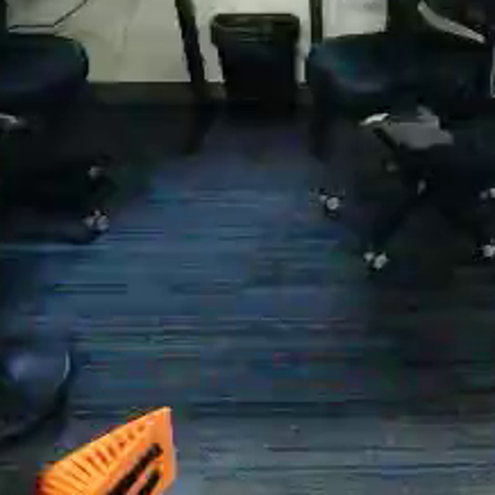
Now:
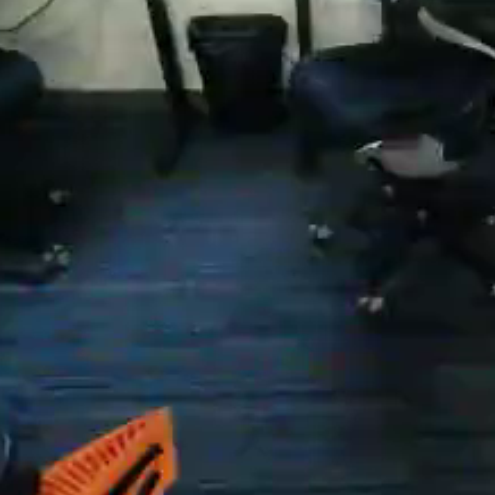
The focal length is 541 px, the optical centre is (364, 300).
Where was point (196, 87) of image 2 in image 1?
[217, 79]
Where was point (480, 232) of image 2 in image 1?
[474, 205]
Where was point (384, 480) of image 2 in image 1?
[386, 397]
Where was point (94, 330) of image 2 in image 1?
[132, 280]
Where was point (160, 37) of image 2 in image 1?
[186, 32]
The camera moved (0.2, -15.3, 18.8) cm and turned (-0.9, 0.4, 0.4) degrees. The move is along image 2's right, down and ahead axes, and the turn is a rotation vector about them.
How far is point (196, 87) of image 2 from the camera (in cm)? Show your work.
Match in image 1: (217, 79)
Lens distortion: small
Corrected for the turn = (217, 79) rotated by (0.9, -0.4, -0.4) degrees = (210, 70)
Shift in y = 70 - 87 = -17 px
Pixels from centre = 70 - 300 = -230 px
Depth = (focal length * move down - pixels from centre * move ahead) / shift = (541 * (-15.3) - (-230) * 18.8) / (-17) = (-8277.3 - (-4324)) / (-17) = -3953.3 / (-17) = 232.5 cm
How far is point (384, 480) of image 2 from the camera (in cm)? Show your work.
Match in image 1: (386, 397)
Lens distortion: small
Corrected for the turn = (386, 397) rotated by (0.9, -0.4, -0.4) degrees = (383, 388)
Shift in y = 388 - 480 = -92 px
Pixels from centre = 388 - 300 = 88 px
Depth = (focal length * move down - pixels from centre * move ahead) / shift = (541 * (-15.3) - 88 * 18.8) / (-92) = (-8277.3 - 1654.4) / (-92) = -9931.7 / (-92) = 108.0 cm
